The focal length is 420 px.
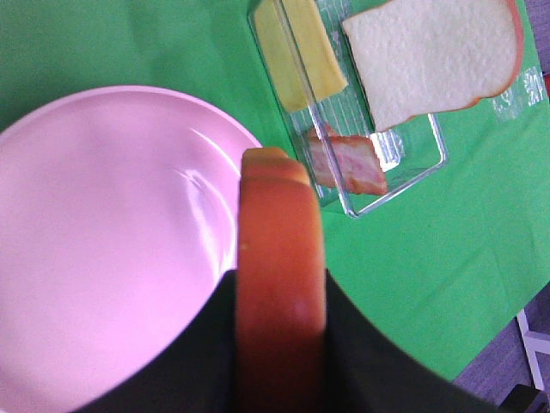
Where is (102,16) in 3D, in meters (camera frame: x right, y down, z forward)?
(-0.113, -0.113, 0.283)

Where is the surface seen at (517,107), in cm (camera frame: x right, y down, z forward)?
(31.9, -10.4, 55.9)

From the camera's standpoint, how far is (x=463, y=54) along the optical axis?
33.4 centimetres

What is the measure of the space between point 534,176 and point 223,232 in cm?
47.6

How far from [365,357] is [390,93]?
1.121 feet

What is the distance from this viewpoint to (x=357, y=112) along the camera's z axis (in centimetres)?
40.2

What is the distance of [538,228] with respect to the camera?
0.568m

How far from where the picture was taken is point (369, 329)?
0.085 metres

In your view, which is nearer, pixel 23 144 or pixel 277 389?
pixel 277 389

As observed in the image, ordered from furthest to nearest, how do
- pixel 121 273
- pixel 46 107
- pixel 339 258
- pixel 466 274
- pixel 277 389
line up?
pixel 466 274 → pixel 339 258 → pixel 121 273 → pixel 46 107 → pixel 277 389

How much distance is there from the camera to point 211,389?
0.067m

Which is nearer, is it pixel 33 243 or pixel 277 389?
pixel 277 389

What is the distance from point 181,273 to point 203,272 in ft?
0.048

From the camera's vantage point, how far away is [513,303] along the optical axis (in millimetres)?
523

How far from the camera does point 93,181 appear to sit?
0.261 meters

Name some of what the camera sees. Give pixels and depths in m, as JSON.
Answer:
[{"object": "plate", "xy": [104, 242], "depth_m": 0.260}]

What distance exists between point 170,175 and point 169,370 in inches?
8.80

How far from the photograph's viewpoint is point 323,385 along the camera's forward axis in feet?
0.273
